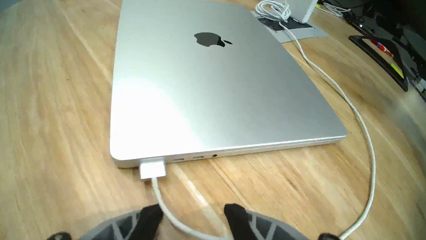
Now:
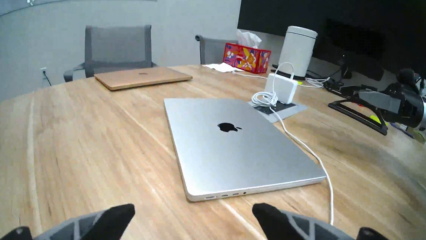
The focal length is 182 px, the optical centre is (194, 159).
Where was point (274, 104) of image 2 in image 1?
[285, 19]
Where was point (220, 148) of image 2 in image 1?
[190, 73]
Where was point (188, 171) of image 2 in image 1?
[122, 114]
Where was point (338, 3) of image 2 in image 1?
out of view
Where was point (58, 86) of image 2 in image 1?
[12, 7]
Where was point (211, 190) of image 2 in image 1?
[155, 151]
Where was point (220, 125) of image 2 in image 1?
[198, 36]
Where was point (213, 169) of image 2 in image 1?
[167, 111]
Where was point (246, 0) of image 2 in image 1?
out of view
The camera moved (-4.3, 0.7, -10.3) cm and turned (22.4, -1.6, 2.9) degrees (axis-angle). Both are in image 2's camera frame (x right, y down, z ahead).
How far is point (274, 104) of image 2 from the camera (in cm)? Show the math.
In image 1: (285, 19)
Lens distortion: too large to triangulate
Estimated depth ≈ 50.1 cm
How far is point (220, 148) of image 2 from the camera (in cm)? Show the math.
In image 1: (190, 73)
Lens distortion: small
Without the rotation = (190, 73) rotated by (-22.4, 1.6, -2.9) degrees = (193, 150)
Parallax in x = 193 - 220 = -27 px
Pixels from centre = 193 - 194 = -1 px
Depth = (focal length · move right - pixels from centre · move ahead) / parallax = (182 · (-4.3) - (-1) · (-10.3)) / (-27) = (-782.6 - 10.3) / (-27) = -792.9 / (-27) = 29.4 cm
